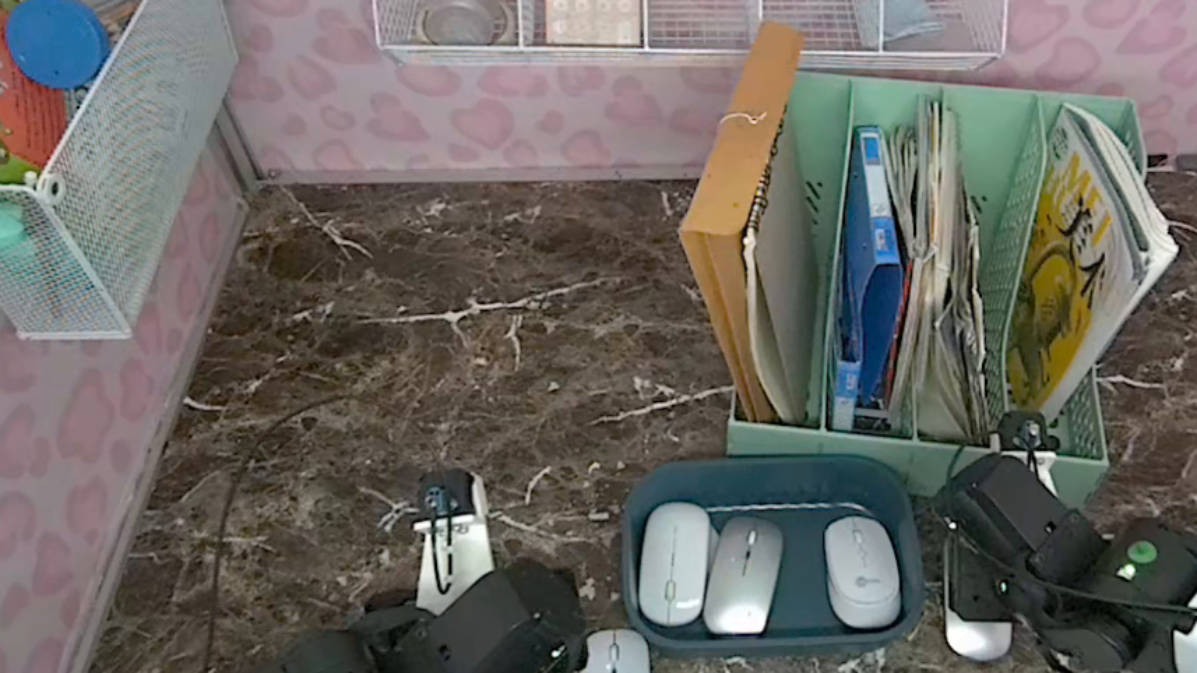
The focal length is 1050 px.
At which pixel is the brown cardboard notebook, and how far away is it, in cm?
(714, 243), 74.3 cm
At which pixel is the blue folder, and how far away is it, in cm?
(870, 285), 86.9 cm
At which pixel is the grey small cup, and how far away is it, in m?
(907, 14), 1.022 m
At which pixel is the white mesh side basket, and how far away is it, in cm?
(77, 247), 73.7 cm
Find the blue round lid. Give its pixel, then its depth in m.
(57, 42), 0.761 m
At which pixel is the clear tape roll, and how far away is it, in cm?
(450, 20), 98.6 cm
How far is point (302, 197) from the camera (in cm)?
122.0
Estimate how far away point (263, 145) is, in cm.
125.0
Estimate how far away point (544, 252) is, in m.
1.16
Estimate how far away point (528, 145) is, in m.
1.25
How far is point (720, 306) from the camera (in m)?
0.80
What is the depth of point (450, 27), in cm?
98.2
